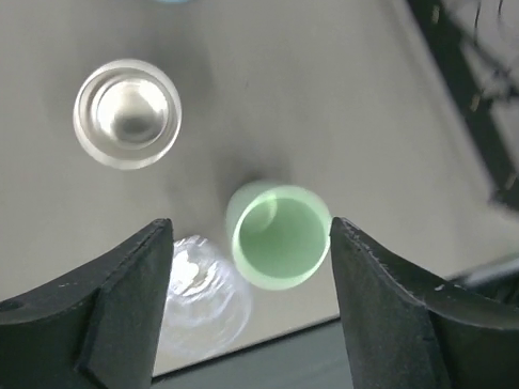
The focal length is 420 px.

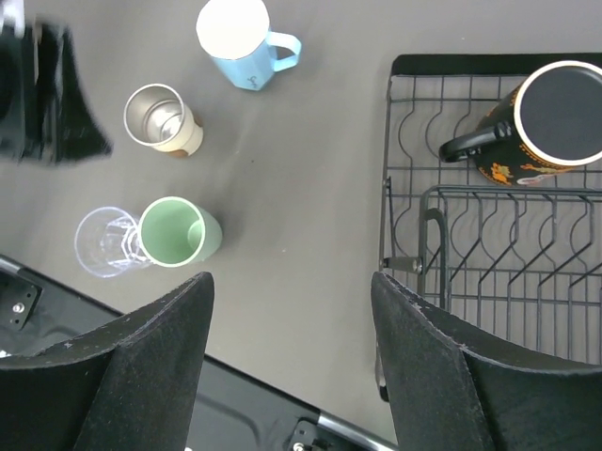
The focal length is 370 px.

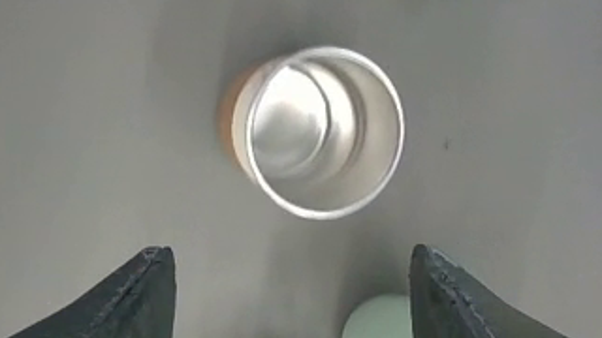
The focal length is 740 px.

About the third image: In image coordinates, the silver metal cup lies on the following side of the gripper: right.
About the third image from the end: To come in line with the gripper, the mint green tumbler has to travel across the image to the left.
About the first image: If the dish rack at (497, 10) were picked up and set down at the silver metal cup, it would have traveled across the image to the left.
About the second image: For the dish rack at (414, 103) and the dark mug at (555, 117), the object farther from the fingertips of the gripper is the dish rack.
